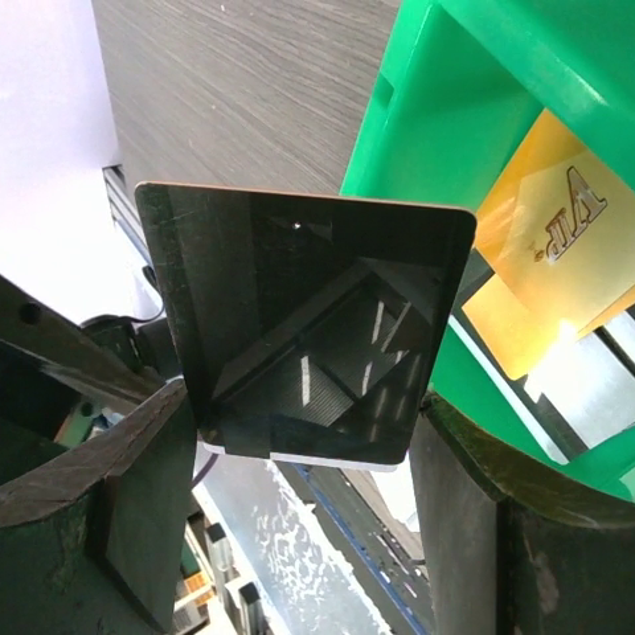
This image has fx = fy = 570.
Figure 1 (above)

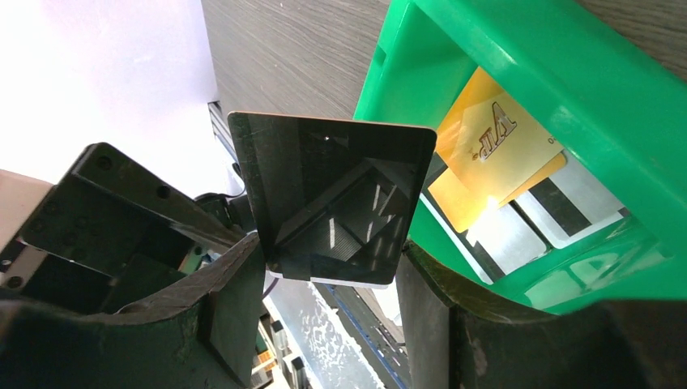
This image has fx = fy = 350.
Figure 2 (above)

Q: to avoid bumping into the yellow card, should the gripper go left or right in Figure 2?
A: Left
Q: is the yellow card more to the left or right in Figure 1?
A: Right
